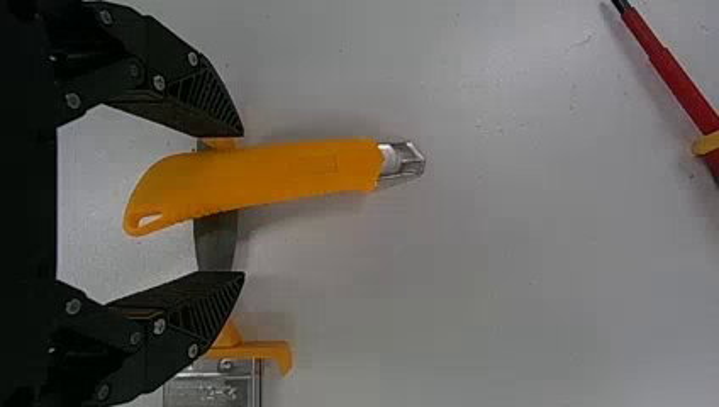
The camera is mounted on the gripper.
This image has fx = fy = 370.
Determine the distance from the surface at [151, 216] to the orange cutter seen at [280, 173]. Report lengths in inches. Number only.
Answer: 2.5
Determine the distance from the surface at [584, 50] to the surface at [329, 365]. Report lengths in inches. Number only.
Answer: 9.5
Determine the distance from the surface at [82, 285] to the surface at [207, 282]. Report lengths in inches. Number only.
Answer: 4.1
